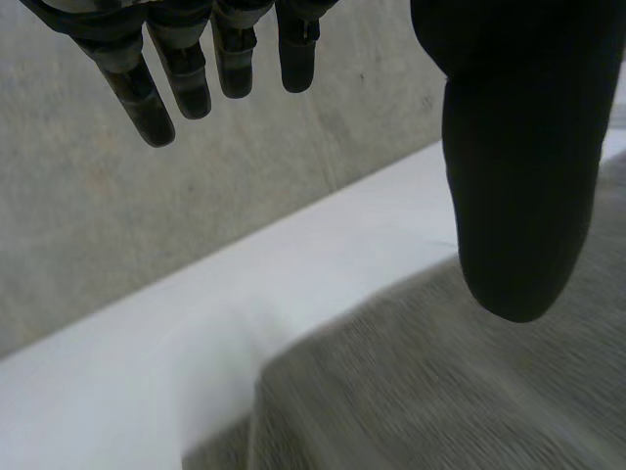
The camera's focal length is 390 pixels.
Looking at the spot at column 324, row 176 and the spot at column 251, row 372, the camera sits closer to the spot at column 251, row 372.
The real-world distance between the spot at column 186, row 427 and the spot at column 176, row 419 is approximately 1.6 cm.
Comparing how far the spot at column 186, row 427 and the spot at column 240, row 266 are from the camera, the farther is the spot at column 240, row 266.
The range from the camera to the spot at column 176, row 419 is 34.4 cm.
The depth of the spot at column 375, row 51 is 59.4 cm.
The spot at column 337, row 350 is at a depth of 35.8 cm.
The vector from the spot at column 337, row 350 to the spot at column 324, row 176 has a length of 33.1 cm.
